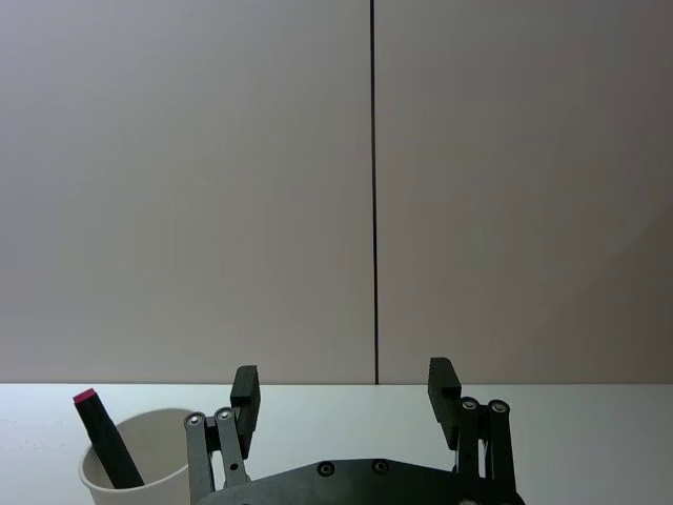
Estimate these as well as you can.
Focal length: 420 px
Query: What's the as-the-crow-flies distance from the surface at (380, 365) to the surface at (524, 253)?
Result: Looks like 234 mm.
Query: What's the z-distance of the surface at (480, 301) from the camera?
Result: Its depth is about 523 mm.
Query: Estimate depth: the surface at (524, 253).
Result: Approximately 504 mm.
